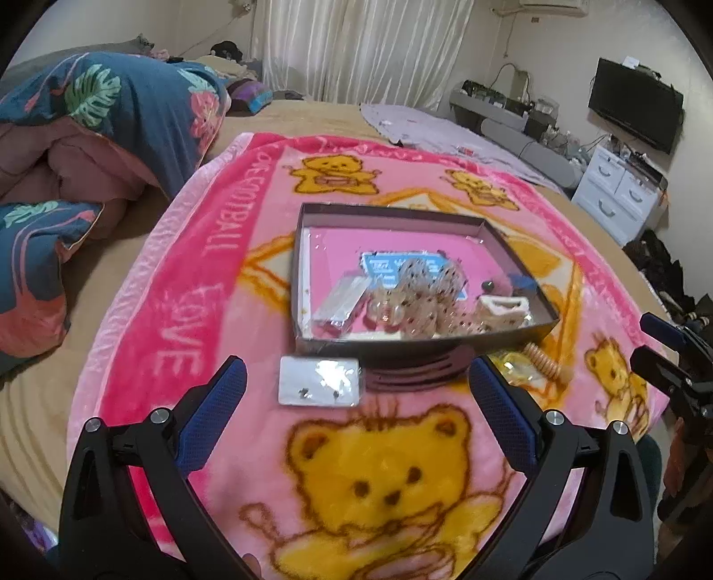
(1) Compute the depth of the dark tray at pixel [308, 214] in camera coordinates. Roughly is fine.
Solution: Roughly 377 mm.
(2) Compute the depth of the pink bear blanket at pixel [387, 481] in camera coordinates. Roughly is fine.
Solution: Roughly 162 mm.
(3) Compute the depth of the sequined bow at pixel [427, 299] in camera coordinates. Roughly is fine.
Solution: Roughly 272 mm.
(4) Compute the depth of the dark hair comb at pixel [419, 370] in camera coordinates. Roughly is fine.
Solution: Roughly 233 mm.
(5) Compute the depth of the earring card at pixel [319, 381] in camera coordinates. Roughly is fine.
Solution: Roughly 209 mm.
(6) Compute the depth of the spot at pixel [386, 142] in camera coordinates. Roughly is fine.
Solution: Roughly 829 mm.
